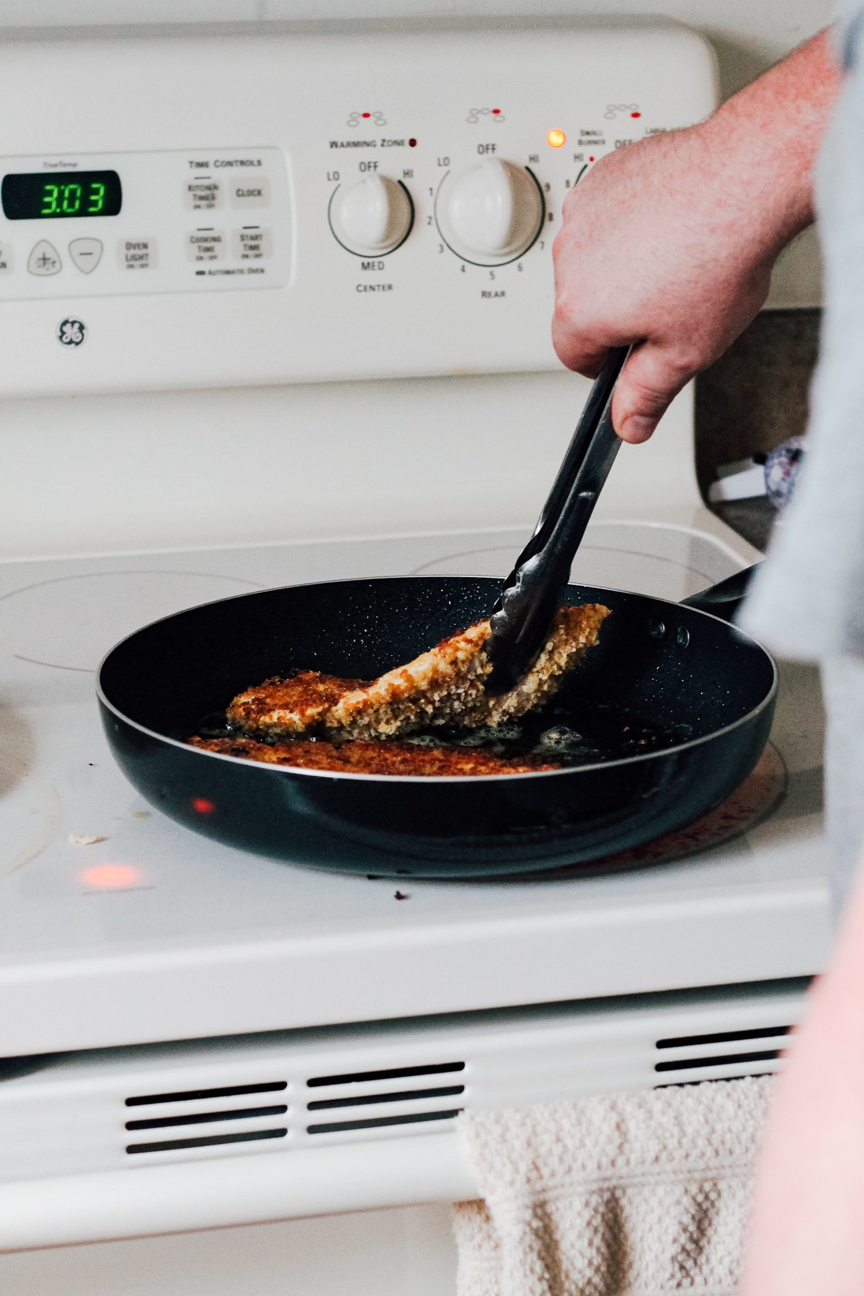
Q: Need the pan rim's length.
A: 0.267 m
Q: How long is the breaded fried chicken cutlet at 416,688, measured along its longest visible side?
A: 0.182 m
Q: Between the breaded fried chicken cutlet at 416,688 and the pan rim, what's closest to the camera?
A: The pan rim
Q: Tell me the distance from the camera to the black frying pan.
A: 0.741 m
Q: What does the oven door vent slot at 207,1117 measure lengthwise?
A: 0.067 m
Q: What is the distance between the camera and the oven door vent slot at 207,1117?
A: 0.779 m
